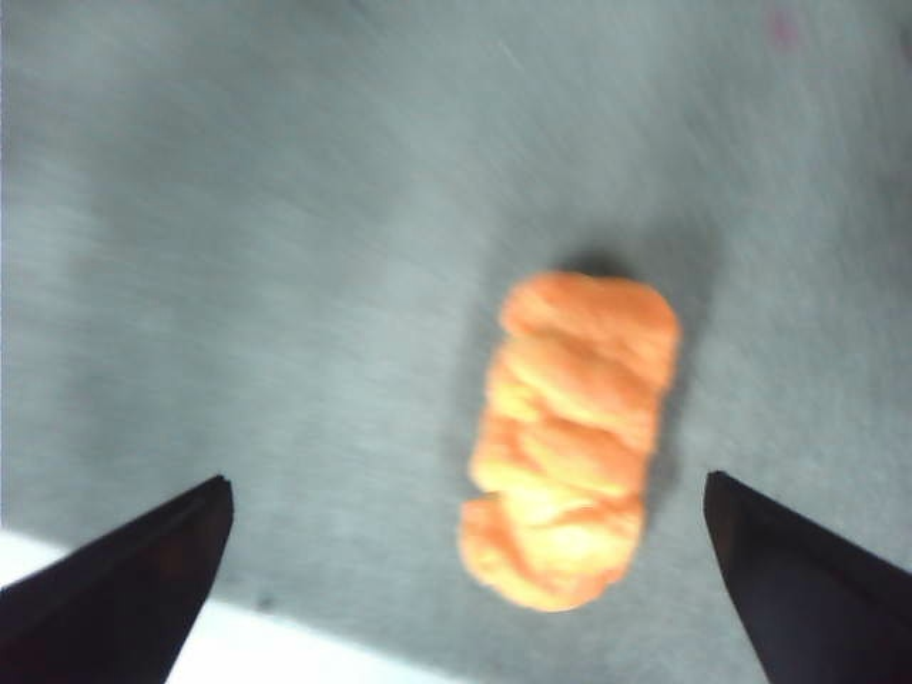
1. Can u tell how long the bread near 573,433 is
I need it in centimetres. No need to be exact.
11
2. How wide must the gripper open to fit around the bread near 573,433, in centimetres? No need to be exact.
6
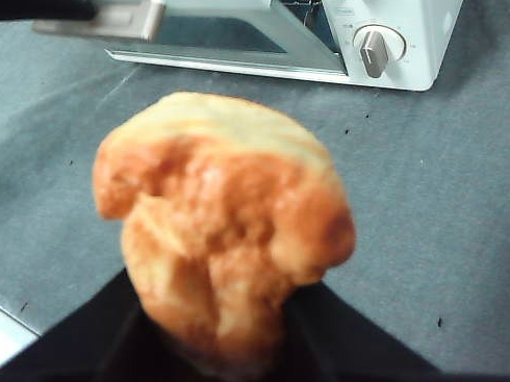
3. How wide must the gripper open to fit around the golden-orange bread near 220,208, in centimetres? No need to be exact.
4
